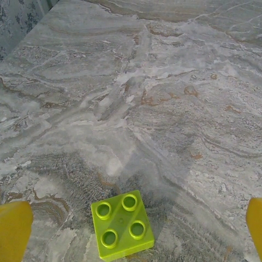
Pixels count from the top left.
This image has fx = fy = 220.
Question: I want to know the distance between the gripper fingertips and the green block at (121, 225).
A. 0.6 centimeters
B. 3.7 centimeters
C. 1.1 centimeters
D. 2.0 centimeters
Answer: B

